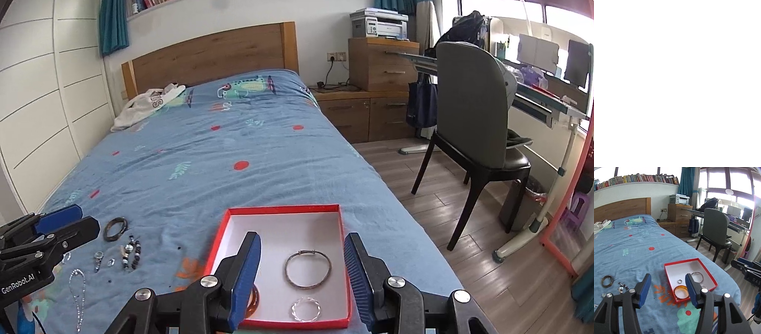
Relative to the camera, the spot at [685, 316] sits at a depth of 222 millimetres.
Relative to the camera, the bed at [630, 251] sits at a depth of 523 millimetres.
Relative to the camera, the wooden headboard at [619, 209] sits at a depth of 1200 millimetres.
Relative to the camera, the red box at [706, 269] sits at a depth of 397 millimetres.
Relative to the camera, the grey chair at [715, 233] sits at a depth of 988 millimetres.
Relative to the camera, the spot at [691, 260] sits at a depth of 460 millimetres.
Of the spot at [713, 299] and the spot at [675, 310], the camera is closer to the spot at [713, 299].
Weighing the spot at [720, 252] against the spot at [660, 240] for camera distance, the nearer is the spot at [660, 240].
